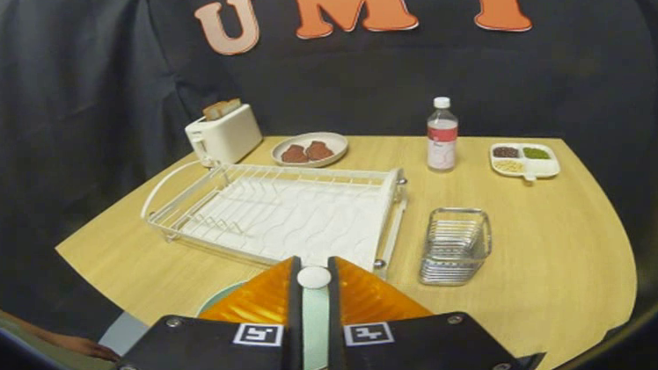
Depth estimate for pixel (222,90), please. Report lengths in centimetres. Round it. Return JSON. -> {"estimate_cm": 95}
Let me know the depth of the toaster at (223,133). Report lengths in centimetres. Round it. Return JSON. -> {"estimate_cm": 63}
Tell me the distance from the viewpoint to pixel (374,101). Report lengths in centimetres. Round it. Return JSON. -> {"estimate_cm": 74}
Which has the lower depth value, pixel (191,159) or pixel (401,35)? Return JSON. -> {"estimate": "pixel (401,35)"}
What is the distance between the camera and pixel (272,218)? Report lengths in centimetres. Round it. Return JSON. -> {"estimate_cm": 47}
